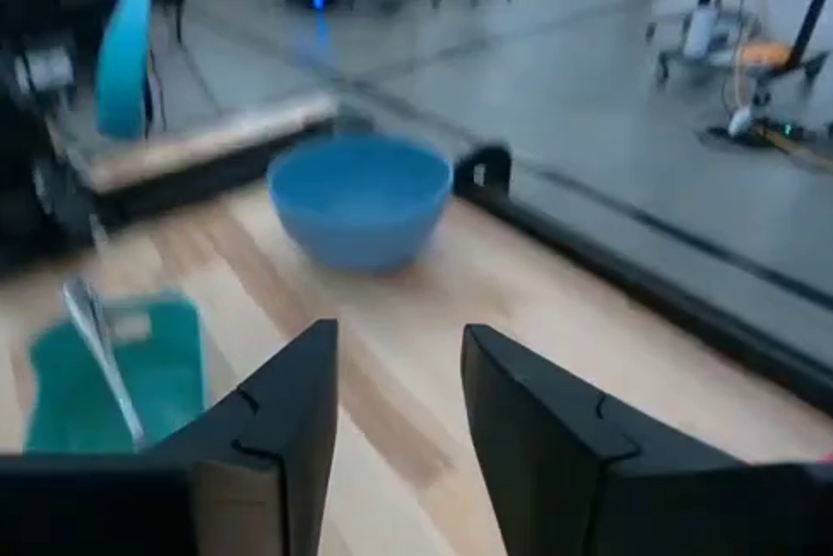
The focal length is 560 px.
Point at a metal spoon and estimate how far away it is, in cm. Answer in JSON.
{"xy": [82, 305], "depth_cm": 34.6}
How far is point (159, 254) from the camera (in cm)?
50.1
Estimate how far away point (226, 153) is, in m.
0.635
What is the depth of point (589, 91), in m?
3.015
